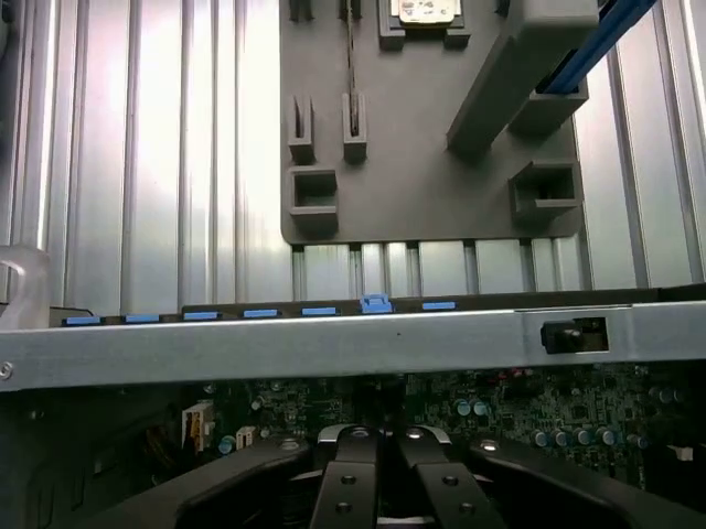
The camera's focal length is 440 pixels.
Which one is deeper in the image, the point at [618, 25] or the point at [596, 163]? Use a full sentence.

Out of the point at [596, 163] and the point at [618, 25], the one further from the camera is the point at [596, 163].

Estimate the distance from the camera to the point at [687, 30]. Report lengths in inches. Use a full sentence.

The depth of the point at [687, 30] is 13.1 inches.

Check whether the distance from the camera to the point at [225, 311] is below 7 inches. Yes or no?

no

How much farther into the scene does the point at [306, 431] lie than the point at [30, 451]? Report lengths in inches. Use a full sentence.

Along the optical axis, the point at [306, 431] is offset behind the point at [30, 451] by 4.9 inches.

